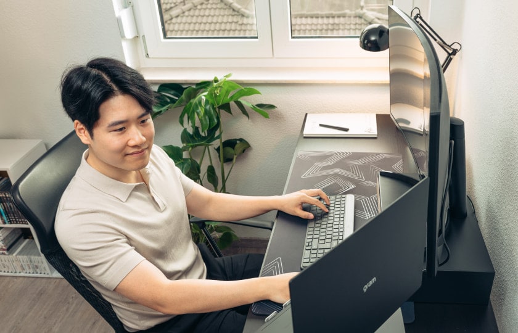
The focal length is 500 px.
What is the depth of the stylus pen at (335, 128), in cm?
203.1
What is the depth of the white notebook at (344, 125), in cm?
206.4
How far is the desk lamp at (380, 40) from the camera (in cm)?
176.7
